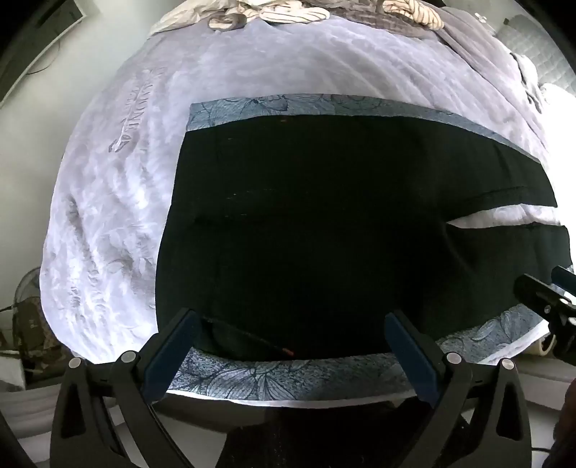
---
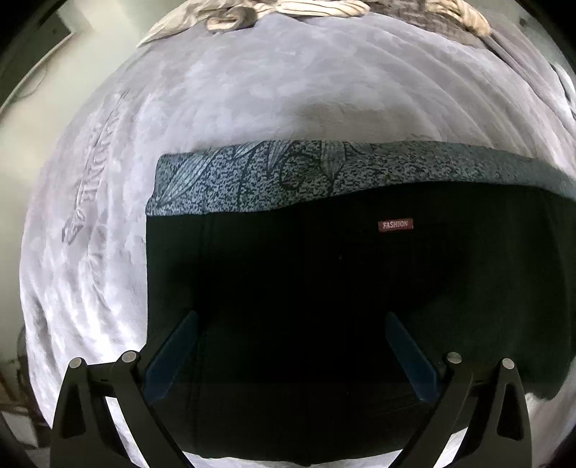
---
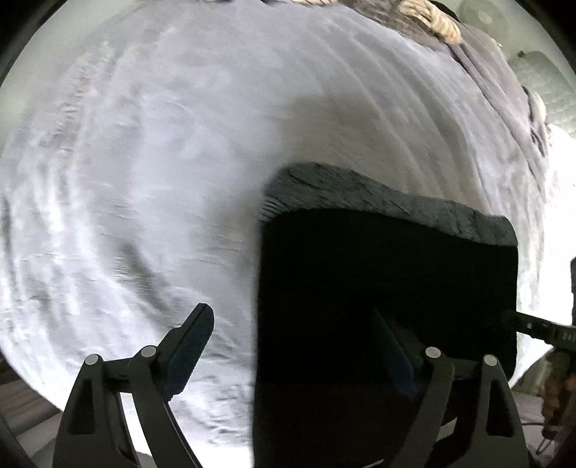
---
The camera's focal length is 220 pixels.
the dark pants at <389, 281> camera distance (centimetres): 14.9
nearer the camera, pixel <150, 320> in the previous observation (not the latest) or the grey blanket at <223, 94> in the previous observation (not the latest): pixel <150, 320> in the previous observation (not the latest)
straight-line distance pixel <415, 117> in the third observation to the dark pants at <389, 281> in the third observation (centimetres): 24.2
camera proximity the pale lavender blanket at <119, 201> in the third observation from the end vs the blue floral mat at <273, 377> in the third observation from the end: blue floral mat
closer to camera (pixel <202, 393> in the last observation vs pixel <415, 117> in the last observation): pixel <202, 393> in the last observation
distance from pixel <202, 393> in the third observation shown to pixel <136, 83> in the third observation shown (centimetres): 36.7
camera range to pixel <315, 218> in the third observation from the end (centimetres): 22.2
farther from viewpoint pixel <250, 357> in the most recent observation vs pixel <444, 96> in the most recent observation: pixel <444, 96> in the most recent observation
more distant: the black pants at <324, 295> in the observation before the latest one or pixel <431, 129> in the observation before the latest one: pixel <431, 129> in the observation before the latest one
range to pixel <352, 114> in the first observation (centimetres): 26.1
